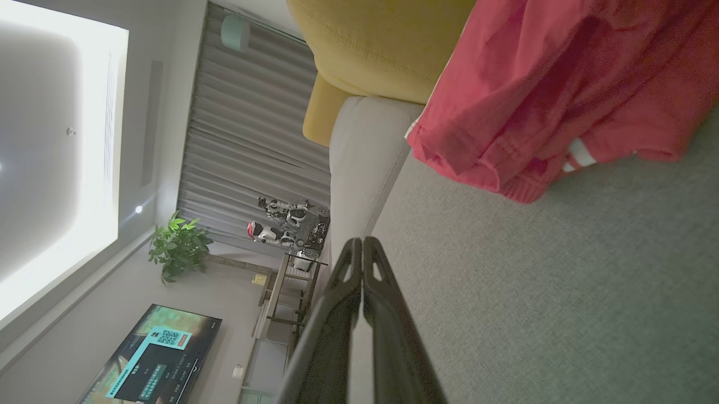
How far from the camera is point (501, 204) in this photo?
203mm

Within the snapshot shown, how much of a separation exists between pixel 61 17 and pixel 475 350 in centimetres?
300.7

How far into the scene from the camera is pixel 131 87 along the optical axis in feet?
8.953

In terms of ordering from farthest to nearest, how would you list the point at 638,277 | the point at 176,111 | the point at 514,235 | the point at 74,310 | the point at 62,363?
the point at 176,111, the point at 74,310, the point at 62,363, the point at 514,235, the point at 638,277

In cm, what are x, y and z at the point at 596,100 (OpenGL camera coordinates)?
(11.4, 6.0, -12.9)

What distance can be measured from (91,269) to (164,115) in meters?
1.968

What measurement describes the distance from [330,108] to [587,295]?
292.8 centimetres

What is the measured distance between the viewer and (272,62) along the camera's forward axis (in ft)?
10.910

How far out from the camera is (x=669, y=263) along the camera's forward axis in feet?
0.362

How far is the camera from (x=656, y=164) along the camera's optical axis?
0.400 ft

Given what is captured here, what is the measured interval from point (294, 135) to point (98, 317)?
2881 mm

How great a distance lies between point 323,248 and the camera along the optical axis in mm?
3454

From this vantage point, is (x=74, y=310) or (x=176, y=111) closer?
(x=74, y=310)

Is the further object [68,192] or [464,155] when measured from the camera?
[68,192]

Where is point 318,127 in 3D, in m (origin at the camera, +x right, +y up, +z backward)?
(-0.437, 1.017, -2.898)

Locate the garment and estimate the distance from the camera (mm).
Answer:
(561, 95), 131 mm

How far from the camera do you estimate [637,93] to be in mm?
122

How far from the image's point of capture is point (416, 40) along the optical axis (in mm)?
486
